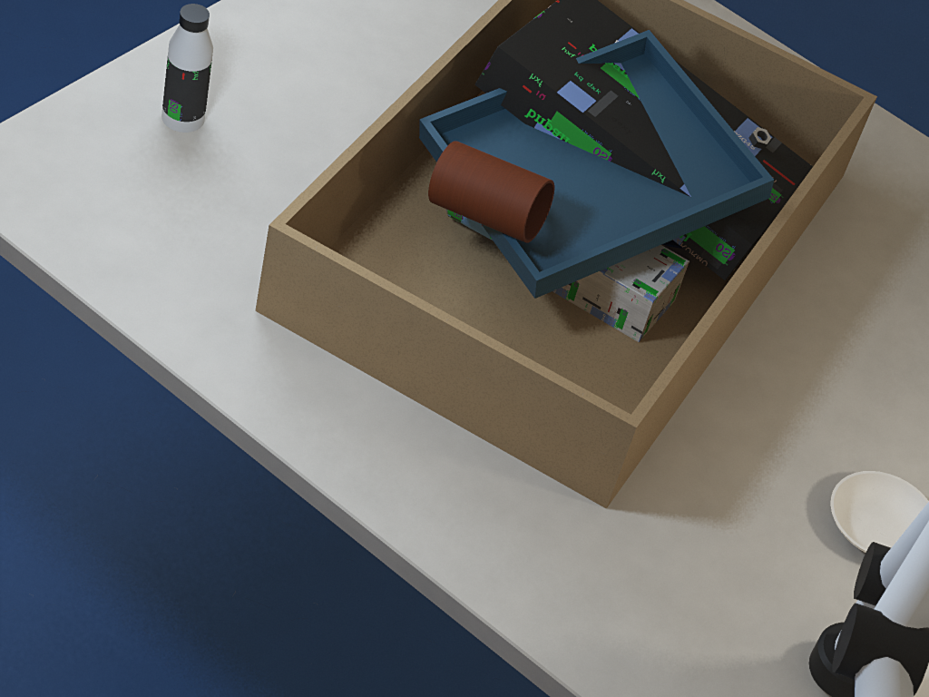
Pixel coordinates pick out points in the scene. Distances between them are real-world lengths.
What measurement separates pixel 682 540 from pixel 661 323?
27.7 centimetres

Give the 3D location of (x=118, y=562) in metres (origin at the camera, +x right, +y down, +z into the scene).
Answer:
(-0.433, 0.267, 2.656)

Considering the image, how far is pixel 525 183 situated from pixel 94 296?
1.425 feet

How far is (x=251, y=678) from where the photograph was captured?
2.58m

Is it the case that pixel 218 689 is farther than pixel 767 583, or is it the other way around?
pixel 218 689

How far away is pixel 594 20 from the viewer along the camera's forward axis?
2.31 m

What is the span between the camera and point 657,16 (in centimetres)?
238.6

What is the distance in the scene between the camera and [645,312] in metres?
2.13

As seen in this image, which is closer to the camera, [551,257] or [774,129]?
[551,257]

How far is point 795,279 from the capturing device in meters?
2.27

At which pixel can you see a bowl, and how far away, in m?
(875,507), 2.067 m

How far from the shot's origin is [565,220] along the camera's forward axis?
214.2 centimetres

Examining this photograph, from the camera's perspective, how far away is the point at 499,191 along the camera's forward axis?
2.06 m

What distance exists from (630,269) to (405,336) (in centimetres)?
27.0

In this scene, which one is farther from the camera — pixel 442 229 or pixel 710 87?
pixel 710 87

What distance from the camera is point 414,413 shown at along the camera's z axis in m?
2.05

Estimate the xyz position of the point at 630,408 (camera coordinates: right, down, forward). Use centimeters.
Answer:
(16.4, 6.0, 209.8)

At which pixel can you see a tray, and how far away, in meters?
[603, 191], 2.166 meters

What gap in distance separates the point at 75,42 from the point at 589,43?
1271 millimetres
